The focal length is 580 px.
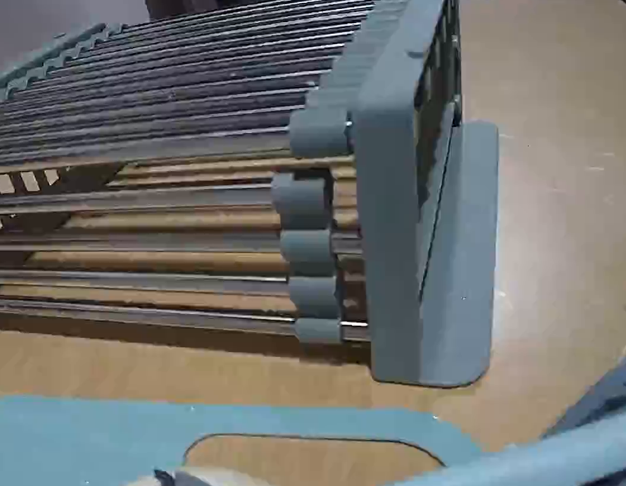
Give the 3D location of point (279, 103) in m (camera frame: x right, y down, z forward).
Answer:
(-0.009, -0.040, 0.172)

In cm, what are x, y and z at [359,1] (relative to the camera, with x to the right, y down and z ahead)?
(2.3, -11.3, 28.7)

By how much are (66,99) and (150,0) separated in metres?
3.57

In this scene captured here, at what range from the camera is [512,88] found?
0.40m

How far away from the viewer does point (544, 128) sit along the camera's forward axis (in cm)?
33.9

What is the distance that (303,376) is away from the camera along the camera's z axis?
192 mm

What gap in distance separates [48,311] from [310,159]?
135 millimetres

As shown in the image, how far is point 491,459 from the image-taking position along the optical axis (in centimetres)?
9.9

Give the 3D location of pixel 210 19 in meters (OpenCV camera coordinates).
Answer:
(-0.053, -0.122, 0.320)

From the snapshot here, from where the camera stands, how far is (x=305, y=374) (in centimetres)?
19.2

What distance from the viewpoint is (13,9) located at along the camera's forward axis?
6.261 feet

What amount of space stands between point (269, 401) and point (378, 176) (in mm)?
80

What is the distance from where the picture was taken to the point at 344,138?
147mm

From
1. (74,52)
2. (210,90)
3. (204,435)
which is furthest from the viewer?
(74,52)

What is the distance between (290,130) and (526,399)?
0.339ft

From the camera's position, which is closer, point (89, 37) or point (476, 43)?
point (89, 37)

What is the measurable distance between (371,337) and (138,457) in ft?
0.26

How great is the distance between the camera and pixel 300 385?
0.19 meters

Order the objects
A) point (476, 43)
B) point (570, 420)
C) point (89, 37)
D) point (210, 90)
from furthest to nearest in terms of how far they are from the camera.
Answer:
point (476, 43), point (89, 37), point (210, 90), point (570, 420)

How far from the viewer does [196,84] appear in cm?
20.8

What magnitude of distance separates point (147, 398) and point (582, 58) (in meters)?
0.40

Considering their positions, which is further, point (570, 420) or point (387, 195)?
point (387, 195)
